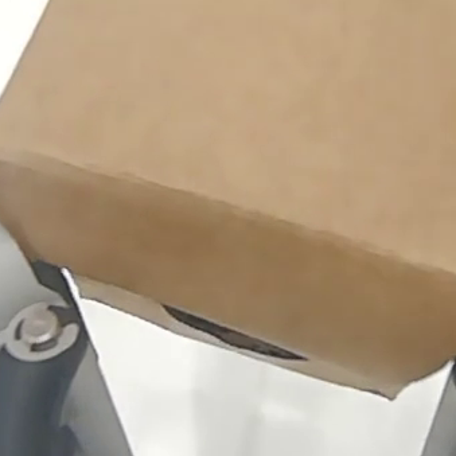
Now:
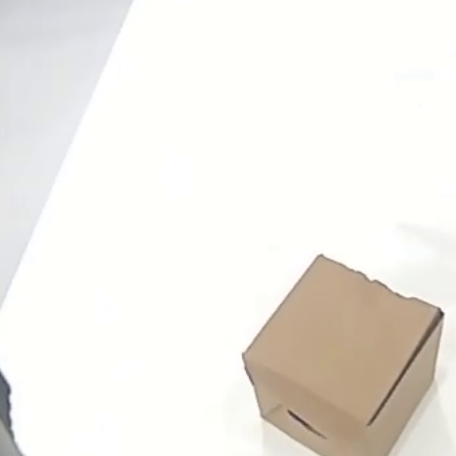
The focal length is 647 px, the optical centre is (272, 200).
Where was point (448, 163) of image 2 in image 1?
out of view
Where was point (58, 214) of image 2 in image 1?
out of view
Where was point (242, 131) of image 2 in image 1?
out of view
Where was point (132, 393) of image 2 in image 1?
out of view
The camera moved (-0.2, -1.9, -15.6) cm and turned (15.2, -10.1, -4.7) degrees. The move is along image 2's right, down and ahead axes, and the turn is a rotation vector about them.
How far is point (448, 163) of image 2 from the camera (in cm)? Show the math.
Match in image 1: out of view, so can't triangulate
Estimated depth ≈ 54.3 cm
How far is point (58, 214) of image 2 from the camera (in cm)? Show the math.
Match in image 1: out of view, so can't triangulate
Estimated depth ≈ 56.7 cm
